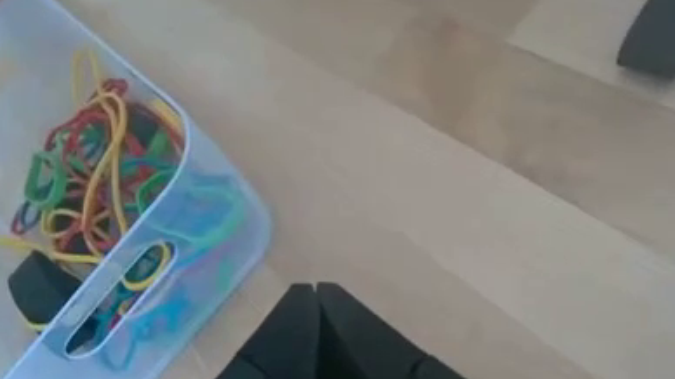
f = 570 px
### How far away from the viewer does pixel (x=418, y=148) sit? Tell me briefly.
Along the camera's viewing axis, pixel (x=418, y=148) is 9.9 inches out.

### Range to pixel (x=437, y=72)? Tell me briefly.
Pixel (x=437, y=72) sits 10.4 inches from the camera.

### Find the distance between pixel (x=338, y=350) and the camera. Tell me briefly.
The z-distance from the camera to pixel (x=338, y=350) is 3.2 inches.

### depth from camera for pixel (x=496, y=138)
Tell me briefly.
The camera sees pixel (x=496, y=138) at a depth of 9.4 inches.

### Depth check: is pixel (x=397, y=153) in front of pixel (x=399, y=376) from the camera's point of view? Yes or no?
no

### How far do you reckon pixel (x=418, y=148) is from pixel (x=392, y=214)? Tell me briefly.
Measured in 3D, the distance from pixel (x=418, y=148) to pixel (x=392, y=214) is 1.2 inches.

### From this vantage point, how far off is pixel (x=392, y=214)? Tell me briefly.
The depth of pixel (x=392, y=214) is 9.5 inches.

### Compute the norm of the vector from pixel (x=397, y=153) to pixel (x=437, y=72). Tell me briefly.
The Euclidean distance from pixel (x=397, y=153) to pixel (x=437, y=72) measures 1.7 inches.

